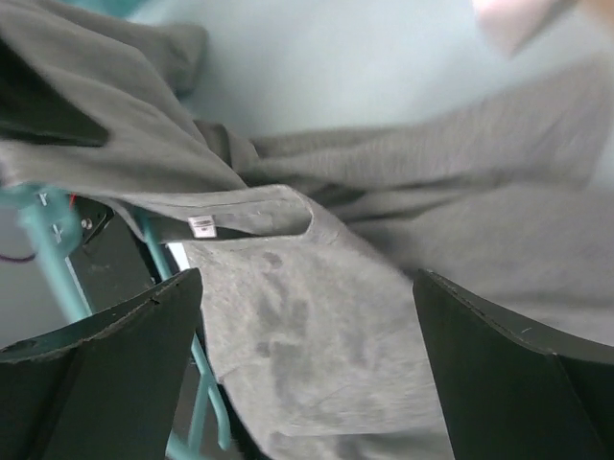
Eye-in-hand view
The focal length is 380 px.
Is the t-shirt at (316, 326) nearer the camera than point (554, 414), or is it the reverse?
Point (554, 414).
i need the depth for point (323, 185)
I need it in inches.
About 11.8 inches.
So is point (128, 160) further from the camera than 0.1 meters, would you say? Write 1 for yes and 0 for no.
1
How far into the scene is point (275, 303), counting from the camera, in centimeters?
About 30.7 centimeters.
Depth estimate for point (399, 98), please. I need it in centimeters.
About 30.9 centimeters.
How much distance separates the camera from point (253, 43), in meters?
About 0.378 meters.
